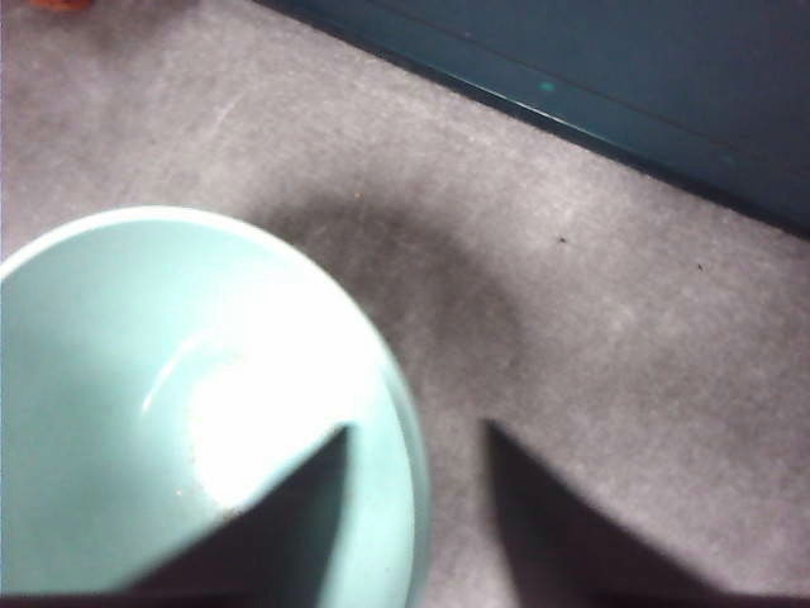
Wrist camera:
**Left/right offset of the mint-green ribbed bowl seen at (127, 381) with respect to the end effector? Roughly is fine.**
Left 83 millimeters.

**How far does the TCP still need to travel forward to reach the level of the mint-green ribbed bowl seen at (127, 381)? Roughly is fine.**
Around 40 millimeters.

